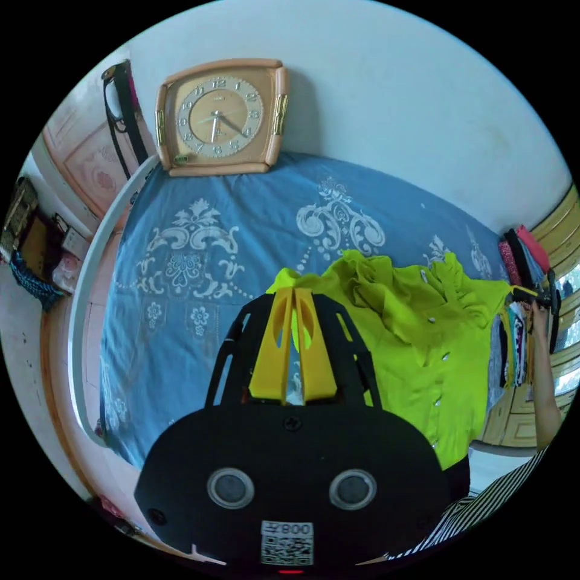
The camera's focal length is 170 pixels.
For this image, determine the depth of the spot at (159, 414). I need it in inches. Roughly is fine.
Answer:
9
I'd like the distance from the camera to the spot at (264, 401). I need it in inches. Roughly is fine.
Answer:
2
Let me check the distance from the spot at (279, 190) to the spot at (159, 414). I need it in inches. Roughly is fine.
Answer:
25
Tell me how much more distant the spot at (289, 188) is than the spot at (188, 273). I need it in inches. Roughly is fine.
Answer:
4
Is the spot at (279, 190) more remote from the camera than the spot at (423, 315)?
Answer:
yes
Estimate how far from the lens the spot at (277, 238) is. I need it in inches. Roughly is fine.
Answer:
15
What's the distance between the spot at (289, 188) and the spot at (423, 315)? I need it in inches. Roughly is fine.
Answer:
20
